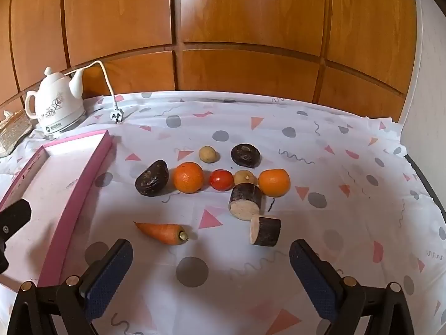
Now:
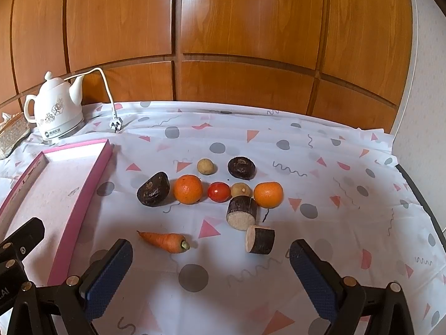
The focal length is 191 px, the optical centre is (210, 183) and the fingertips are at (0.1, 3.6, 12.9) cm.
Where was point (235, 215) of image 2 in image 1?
[238, 204]
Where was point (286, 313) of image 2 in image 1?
[292, 311]
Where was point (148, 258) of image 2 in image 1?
[144, 250]
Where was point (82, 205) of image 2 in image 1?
[78, 197]
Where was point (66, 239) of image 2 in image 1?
[61, 230]
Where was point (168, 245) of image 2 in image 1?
[165, 236]
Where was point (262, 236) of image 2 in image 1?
[267, 226]
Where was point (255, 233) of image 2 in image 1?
[259, 222]
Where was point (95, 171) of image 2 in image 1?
[94, 162]
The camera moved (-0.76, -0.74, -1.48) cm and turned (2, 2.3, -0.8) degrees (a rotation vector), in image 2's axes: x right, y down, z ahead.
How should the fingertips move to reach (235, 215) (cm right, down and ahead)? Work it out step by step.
Match in image 1: (238, 204)
Lens distortion: small
Without the rotation = (238, 204) rotated by (-2, -2.3, 0.8) degrees = (230, 211)
Parallax in x = 230 - 235 = -5 px, too small to triangulate
Estimated depth ≈ 21.4 cm
Right of the camera = (x - centre x) * depth / focal length = (235 - 210) * 21.4 / 191 = 2.8 cm
Down from the camera = (y - centre y) * depth / focal length = (215 - 183) * 21.4 / 191 = 3.6 cm
From the fingertips = (right, down, depth) - fingertips = (2.8, 3.6, 21.4) - (0.1, 3.6, 12.9) = (2.7, 0.0, 8.5) cm
Between the fingers? no
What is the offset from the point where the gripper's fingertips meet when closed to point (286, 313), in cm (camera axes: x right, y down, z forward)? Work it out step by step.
Match in image 1: (292, 311)
Lens distortion: too large to triangulate
Estimated depth ≈ 14.3 cm
Right of the camera ≈ 7.3 cm
Down from the camera ≈ 12.6 cm
From the fingertips = (right, down, depth) - fingertips = (7.3, 12.6, 14.3) - (0.1, 3.6, 12.9) = (7.2, 9.0, 1.4) cm
Between the fingers? no
